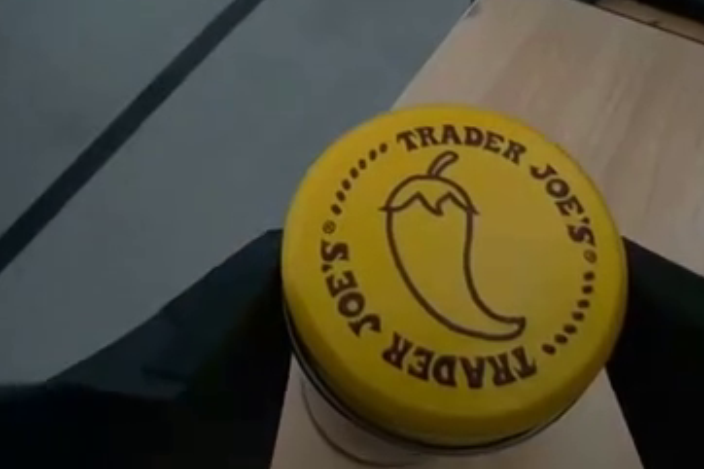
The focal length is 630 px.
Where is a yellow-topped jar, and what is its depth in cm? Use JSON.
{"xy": [452, 275], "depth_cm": 7.8}
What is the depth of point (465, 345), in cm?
7.4
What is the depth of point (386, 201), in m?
0.082
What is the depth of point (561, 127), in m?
0.208
